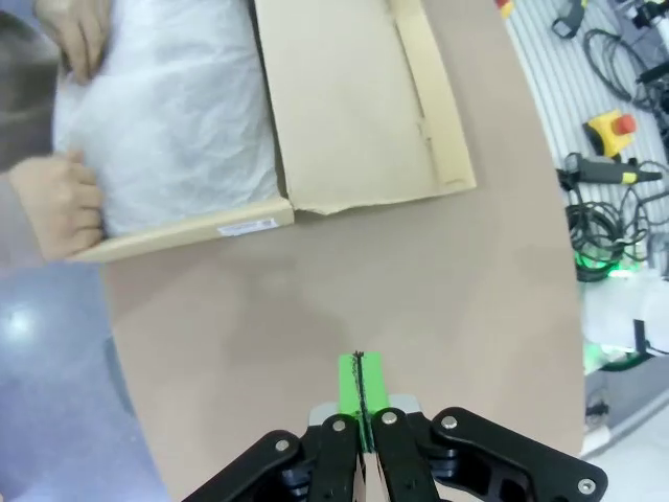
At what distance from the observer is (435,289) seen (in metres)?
0.435

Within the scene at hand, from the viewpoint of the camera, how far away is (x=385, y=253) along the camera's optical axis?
0.427 meters

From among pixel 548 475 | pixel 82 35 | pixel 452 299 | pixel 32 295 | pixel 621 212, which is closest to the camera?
pixel 548 475

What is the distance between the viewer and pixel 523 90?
1.478ft

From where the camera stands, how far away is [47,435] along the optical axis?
44.46 inches

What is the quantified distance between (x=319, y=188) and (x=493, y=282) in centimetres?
26.0

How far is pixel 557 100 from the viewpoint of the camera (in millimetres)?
599

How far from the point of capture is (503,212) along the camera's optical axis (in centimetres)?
44.6

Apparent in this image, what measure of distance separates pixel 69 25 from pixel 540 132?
0.596 meters

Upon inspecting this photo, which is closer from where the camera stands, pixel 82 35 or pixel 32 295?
pixel 82 35

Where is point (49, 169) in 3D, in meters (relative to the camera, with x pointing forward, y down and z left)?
(0.254, -0.089, 0.257)

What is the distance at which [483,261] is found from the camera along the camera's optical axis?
17.41 inches

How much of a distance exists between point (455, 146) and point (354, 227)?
0.151m

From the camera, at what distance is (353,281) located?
0.423 m

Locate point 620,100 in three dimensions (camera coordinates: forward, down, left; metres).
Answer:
(0.616, -0.379, -0.622)

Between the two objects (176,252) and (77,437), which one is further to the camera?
(77,437)

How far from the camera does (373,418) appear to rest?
0.334 ft

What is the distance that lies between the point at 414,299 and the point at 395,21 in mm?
368

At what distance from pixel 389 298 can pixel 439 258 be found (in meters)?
0.077

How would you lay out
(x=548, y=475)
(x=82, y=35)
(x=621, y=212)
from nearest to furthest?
(x=548, y=475) → (x=82, y=35) → (x=621, y=212)

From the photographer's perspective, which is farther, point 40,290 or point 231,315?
point 40,290

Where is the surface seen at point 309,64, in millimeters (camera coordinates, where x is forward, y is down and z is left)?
(324, -197, 30)

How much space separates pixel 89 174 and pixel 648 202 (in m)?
0.944
